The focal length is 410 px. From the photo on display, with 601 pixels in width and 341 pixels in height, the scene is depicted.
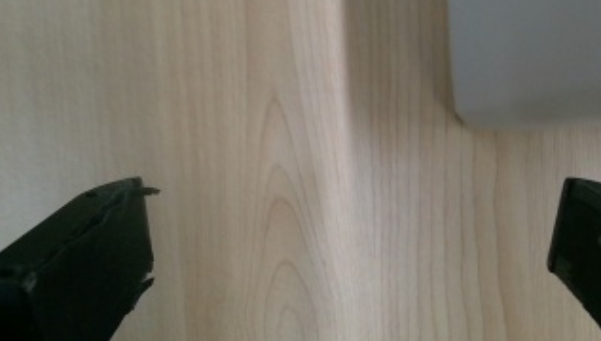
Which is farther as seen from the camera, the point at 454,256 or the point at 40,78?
the point at 454,256

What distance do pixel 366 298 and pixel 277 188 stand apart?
70 millimetres

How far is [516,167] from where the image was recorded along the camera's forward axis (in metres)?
0.21

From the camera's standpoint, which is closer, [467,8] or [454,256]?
[467,8]

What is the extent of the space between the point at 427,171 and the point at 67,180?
165 millimetres

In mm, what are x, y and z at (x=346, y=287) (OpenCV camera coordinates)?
(22, 56, 199)

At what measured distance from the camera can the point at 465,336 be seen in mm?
209

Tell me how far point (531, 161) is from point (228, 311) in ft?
0.56

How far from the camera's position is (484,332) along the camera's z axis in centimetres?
21.1

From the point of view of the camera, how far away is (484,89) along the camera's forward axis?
0.585 feet

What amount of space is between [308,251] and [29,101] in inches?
5.40

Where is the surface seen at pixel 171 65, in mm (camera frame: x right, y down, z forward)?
(-57, -47, 185)

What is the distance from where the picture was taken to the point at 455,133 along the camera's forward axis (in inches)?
8.10

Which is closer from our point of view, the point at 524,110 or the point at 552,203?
the point at 524,110

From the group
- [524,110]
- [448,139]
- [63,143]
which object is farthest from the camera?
[448,139]

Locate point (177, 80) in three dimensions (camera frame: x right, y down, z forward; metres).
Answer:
(-0.055, -0.040, 0.185)

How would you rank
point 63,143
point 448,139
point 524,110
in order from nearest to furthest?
1. point 524,110
2. point 63,143
3. point 448,139

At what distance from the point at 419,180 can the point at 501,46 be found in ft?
0.24

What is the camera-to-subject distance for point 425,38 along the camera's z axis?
0.663 ft

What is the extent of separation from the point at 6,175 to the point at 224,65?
10.3cm

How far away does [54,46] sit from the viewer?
17.8cm

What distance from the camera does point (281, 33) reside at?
19.2 centimetres

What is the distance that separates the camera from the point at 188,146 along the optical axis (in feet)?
0.61
